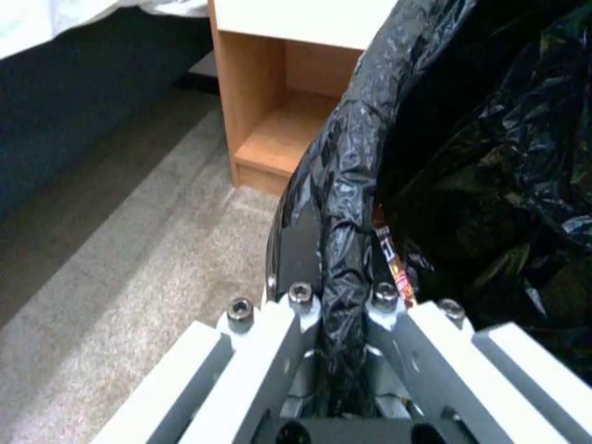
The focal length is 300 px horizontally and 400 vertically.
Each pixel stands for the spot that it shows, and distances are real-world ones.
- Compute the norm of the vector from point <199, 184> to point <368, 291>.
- Straight line: 69.4 cm.
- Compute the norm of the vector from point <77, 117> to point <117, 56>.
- Straight line: 10.1 cm.
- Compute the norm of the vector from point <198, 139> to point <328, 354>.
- Straight line: 83.8 cm.
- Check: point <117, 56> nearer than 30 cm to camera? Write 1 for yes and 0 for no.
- 0
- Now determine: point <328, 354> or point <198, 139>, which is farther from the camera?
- Point <198, 139> sits farther back.
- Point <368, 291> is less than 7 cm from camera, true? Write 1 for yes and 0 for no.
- 0
